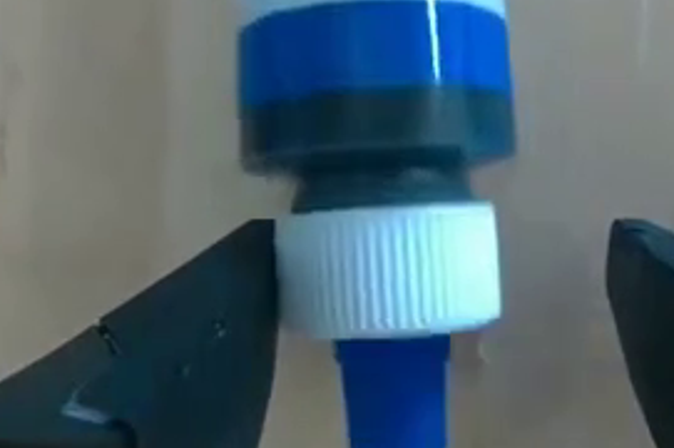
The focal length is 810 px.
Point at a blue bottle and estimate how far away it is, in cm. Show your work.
Pixel: (376, 70)
Endpoints: (243, 119), (511, 111)
Span in pixels = √((511 − 243)² + (119 − 111)²) = 268 px
Real span ≈ 3.2 cm
Depth = focal length × real span / span in pixels = 810 × 3.2 / 268 = 9.7 cm
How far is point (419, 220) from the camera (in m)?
0.09
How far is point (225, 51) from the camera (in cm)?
12.6
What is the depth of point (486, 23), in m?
0.10
